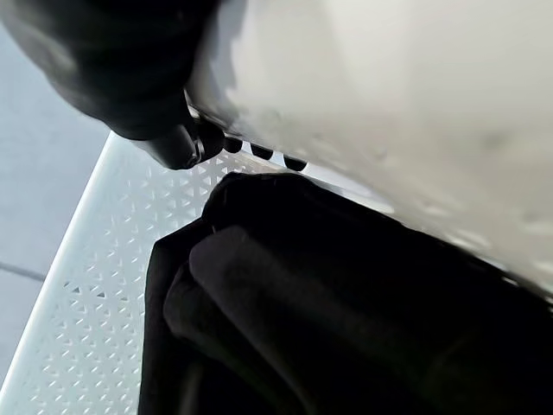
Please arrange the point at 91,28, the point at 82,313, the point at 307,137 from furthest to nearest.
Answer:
the point at 82,313
the point at 307,137
the point at 91,28

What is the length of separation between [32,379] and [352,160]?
0.230 m

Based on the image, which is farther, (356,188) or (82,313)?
(82,313)

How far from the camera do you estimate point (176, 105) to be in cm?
7.0

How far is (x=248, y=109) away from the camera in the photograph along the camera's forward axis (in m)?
0.067

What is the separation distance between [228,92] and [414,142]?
43mm

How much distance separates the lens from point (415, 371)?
0.185 ft

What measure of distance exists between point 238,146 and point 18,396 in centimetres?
20.9

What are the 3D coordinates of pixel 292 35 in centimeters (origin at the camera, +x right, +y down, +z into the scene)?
(0.5, -3.4, 5.0)

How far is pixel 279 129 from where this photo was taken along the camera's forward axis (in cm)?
6.7

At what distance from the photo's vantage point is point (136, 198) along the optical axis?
15.9cm

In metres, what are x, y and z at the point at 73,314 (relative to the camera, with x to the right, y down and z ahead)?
(-0.117, 0.058, 0.168)

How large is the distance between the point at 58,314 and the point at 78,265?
0.114 ft

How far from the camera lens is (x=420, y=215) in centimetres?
6.4

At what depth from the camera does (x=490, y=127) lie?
1.51 inches

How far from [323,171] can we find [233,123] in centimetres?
3.0

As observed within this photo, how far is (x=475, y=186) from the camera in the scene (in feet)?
0.160

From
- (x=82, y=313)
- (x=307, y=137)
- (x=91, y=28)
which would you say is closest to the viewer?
(x=91, y=28)

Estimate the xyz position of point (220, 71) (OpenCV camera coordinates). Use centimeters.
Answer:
(-1.0, -3.3, 6.1)

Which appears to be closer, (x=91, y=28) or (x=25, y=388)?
(x=91, y=28)

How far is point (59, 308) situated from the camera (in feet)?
0.540

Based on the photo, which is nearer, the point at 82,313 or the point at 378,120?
the point at 378,120

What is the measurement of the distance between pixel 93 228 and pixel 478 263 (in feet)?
0.573
